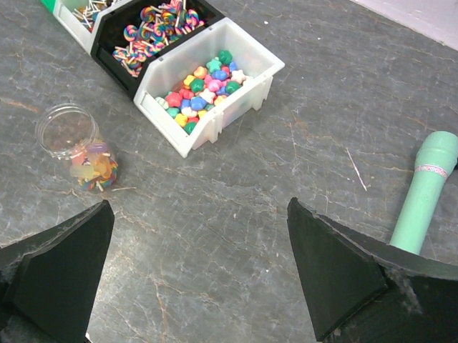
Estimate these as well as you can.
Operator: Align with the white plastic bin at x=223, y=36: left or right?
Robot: right
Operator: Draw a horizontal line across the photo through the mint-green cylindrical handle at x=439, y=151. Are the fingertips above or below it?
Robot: below
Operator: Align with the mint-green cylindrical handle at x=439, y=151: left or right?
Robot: right
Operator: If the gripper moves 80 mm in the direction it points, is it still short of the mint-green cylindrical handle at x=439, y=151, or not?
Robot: yes
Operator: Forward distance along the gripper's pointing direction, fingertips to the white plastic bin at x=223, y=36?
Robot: 369 mm
